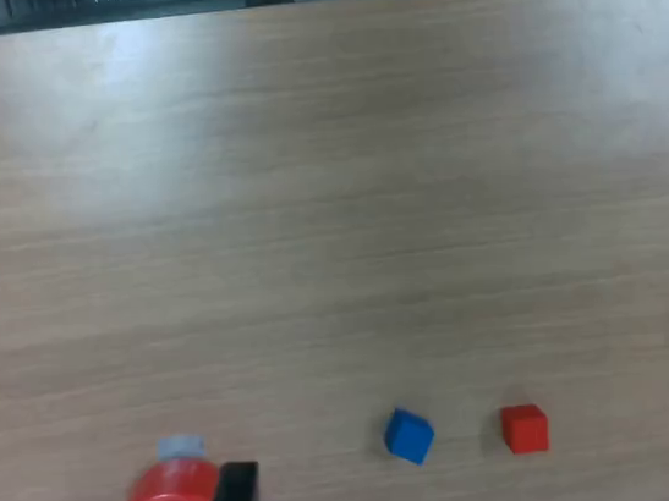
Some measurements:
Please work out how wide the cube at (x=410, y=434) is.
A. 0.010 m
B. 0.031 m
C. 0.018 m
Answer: B
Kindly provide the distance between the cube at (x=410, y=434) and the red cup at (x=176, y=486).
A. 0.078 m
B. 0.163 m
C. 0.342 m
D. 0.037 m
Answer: B
